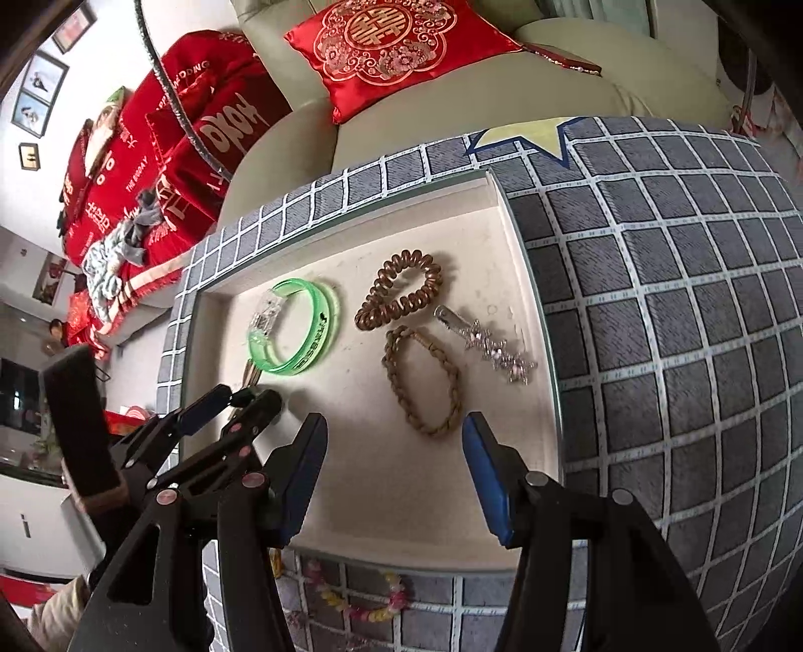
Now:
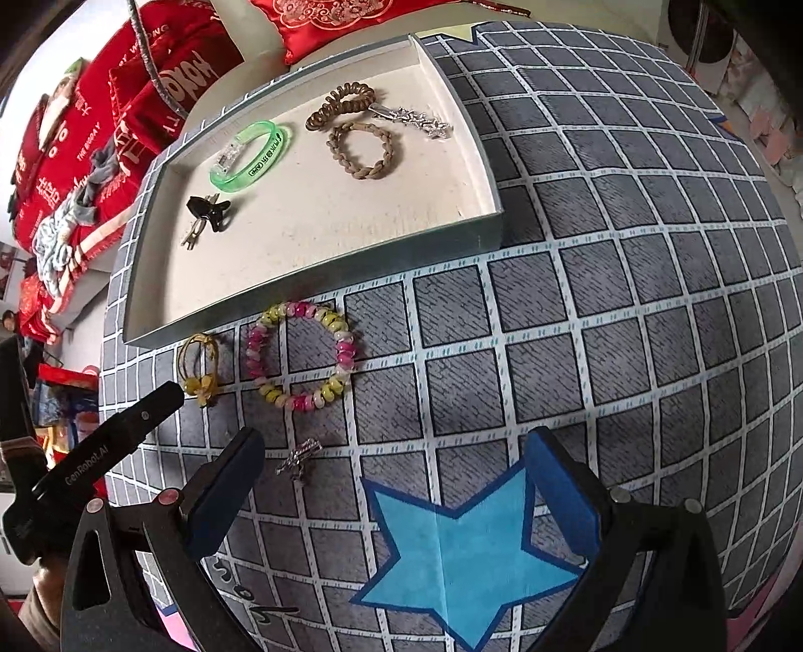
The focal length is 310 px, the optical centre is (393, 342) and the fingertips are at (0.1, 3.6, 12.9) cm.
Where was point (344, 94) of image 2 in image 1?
[401, 267]
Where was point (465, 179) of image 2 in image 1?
[538, 462]
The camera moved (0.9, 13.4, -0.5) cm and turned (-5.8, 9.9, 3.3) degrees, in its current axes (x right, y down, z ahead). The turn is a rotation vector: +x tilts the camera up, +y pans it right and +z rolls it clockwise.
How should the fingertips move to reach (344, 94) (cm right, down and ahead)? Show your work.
Match in image 1: (401, 267)
Lens distortion: too large to triangulate
Depth by eye ~ 18.5 cm
Right of the camera ~ -3.9 cm
Down from the camera ~ -19.7 cm
Offset = (right, down, depth) - fingertips = (-3.9, -19.7, 18.5) - (0.1, 3.6, 12.9) = (-4.0, -23.3, 5.6) cm
Between the fingers? no
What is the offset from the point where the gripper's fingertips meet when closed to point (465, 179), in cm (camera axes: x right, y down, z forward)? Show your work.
Match in image 1: (538, 462)
Lens distortion: too large to triangulate
Depth by eye ~ 15.7 cm
Right of the camera ~ 4.1 cm
Down from the camera ~ -9.3 cm
Offset = (right, down, depth) - fingertips = (4.1, -9.3, 15.7) - (0.1, 3.6, 12.9) = (4.0, -12.9, 2.8) cm
Between the fingers? no
